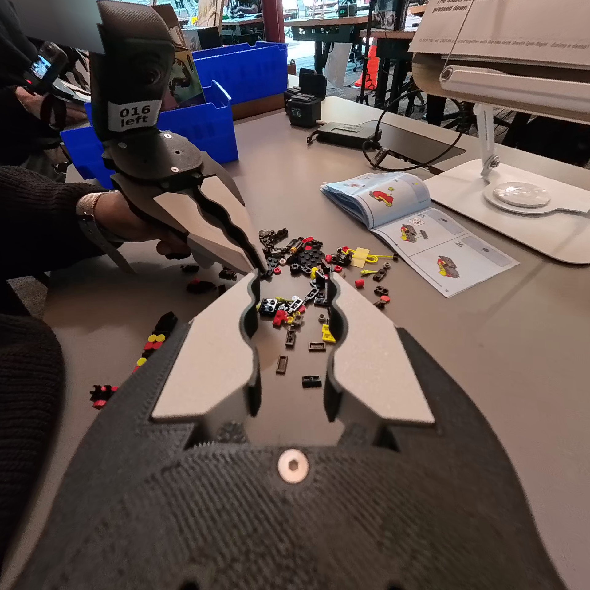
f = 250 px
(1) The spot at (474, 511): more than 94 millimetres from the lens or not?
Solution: no
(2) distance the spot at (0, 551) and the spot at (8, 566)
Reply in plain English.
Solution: It's about 10 millimetres.
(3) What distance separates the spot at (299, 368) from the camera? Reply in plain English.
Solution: 216 millimetres.
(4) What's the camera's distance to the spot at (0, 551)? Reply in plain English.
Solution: Looks like 152 millimetres.
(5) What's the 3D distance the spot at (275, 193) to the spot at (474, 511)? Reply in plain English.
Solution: I get 433 millimetres.
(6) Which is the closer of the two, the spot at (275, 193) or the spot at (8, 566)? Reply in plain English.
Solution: The spot at (8, 566).
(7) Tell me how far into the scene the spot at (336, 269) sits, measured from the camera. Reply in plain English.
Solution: I'd say 287 millimetres.
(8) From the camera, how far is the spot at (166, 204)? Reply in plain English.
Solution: Maybe 197 millimetres.
